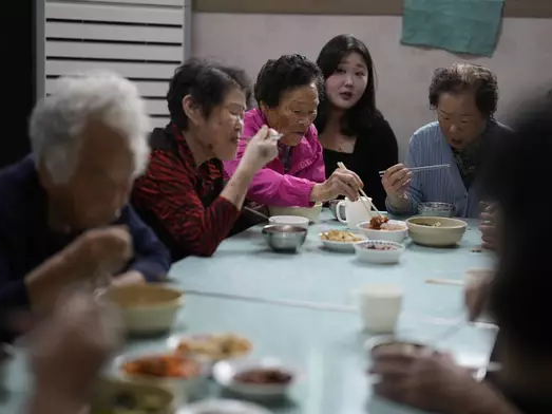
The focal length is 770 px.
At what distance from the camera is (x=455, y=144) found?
135 inches

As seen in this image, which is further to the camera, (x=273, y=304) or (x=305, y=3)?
(x=305, y=3)

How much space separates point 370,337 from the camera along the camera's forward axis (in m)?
1.69

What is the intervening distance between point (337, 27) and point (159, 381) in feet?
10.9

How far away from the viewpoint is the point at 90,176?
5.40 ft

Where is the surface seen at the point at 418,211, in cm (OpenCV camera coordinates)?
(63, 2, 338)

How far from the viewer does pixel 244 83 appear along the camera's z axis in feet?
8.27

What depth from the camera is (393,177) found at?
127 inches

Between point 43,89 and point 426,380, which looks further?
point 43,89

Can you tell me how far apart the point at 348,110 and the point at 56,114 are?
264 centimetres

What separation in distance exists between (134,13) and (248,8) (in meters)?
0.64

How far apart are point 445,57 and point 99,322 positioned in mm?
3509

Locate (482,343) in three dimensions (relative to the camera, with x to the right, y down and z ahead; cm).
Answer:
(46, 30, 169)

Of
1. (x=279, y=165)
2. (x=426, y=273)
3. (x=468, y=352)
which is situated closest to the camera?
(x=468, y=352)

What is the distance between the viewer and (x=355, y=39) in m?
4.04

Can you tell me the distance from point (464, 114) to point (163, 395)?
2457 millimetres

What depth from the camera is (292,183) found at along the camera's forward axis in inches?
120

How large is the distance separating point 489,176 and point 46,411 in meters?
0.61

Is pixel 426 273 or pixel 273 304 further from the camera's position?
pixel 426 273

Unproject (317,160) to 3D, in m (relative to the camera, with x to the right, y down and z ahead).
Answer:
(0.19, -0.22, 3.55)

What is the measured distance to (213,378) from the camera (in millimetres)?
1377

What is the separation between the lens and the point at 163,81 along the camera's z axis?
4246mm

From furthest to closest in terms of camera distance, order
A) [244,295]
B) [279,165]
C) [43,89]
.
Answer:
[43,89], [279,165], [244,295]
